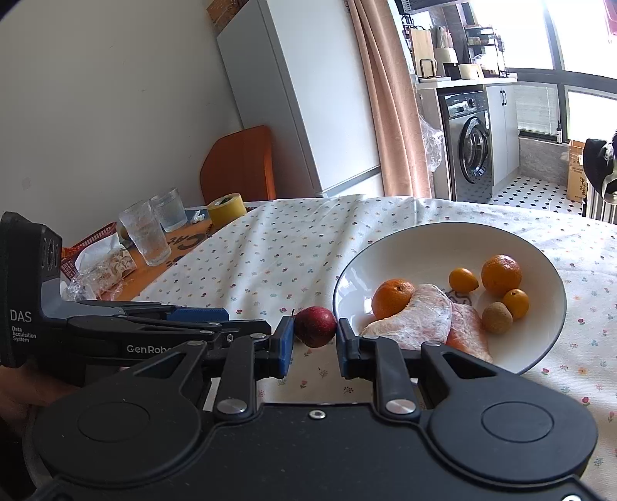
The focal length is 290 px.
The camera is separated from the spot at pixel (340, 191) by one hundred ten centimetres.
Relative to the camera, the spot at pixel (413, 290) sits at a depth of twenty-three centimetres.
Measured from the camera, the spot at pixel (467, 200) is one hundred sixty-three centimetres away.
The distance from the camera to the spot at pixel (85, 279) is forty-three centimetres.
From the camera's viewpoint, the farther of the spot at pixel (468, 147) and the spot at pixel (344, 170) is the spot at pixel (468, 147).
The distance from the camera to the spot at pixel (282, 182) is one hundred twenty-two centimetres.
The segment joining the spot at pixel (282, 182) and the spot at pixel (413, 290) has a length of one hundred seven centimetres.
